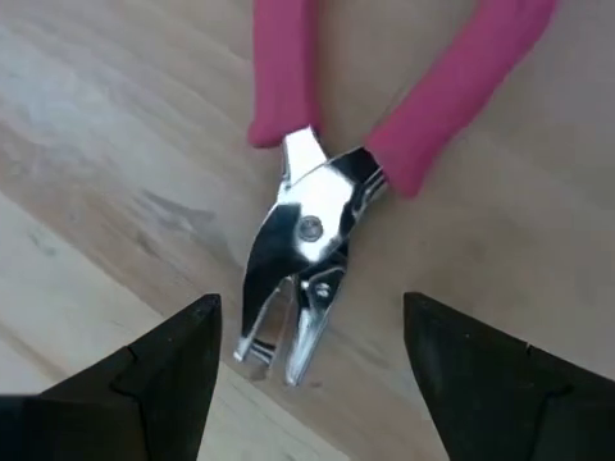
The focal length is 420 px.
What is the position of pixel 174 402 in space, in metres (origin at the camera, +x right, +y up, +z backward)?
(-0.023, -0.029, -0.068)

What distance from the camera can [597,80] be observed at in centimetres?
10.6

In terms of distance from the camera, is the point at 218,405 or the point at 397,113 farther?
the point at 218,405

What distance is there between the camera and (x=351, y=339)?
0.12 m

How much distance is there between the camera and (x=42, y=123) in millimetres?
127

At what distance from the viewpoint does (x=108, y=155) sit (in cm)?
12.5

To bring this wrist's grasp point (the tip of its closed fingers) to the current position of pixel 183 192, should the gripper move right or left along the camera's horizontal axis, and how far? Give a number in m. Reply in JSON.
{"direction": "left", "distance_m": 0.038}

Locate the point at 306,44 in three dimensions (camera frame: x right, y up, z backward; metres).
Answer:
(0.000, 0.046, -0.104)

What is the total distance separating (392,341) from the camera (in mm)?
121

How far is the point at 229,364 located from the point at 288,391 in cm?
2.0

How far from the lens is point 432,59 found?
0.360 ft

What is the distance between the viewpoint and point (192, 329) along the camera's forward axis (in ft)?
0.26

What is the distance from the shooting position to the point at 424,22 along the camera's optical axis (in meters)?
0.11

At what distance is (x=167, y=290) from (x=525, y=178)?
0.11 metres

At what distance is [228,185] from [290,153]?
25 millimetres

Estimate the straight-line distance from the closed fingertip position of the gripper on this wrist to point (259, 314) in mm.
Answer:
15

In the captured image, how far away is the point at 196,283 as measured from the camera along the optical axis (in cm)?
12.7

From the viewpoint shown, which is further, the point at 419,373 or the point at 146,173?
the point at 146,173

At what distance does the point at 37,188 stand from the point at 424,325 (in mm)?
126

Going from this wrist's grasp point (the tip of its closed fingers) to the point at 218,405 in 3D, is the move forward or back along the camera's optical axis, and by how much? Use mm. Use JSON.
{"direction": "forward", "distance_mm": 22}

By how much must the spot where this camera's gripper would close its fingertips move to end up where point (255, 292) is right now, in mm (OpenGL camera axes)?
(-15, 3, -4)

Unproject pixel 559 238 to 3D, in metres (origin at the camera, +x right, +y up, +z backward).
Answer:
(0.064, -0.002, -0.111)

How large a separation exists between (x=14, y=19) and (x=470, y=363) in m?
0.16
